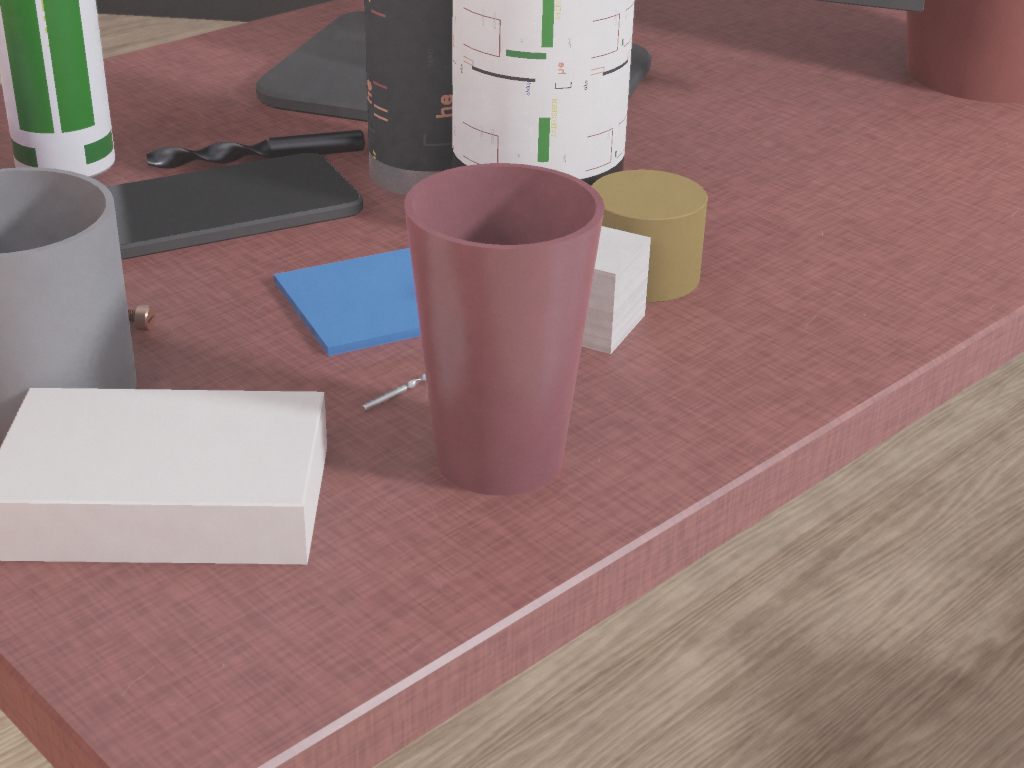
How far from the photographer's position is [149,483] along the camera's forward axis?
546 mm

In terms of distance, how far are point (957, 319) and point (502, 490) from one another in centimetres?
25.9

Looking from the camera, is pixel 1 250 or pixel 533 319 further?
pixel 1 250

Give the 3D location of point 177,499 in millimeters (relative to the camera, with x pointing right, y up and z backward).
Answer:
(-118, -41, -538)

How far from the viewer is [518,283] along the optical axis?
1.744ft

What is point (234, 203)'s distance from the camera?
2.590ft

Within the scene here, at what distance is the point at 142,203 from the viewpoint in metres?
0.787

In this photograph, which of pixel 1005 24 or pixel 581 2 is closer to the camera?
pixel 581 2

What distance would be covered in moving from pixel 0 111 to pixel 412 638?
1.758ft

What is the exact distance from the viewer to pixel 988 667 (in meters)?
1.810

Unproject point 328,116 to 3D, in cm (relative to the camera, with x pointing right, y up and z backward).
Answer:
(-11.0, 16.0, -91.4)

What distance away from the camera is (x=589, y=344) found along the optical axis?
68.7 centimetres

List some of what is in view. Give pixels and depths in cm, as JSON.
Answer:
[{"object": "phone", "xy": [230, 203], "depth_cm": 78.9}]

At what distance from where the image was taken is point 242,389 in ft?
2.140

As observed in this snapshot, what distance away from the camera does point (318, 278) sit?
0.730 meters

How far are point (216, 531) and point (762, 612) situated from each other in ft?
4.672

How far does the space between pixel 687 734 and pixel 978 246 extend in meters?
1.032

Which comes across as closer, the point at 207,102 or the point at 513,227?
the point at 513,227
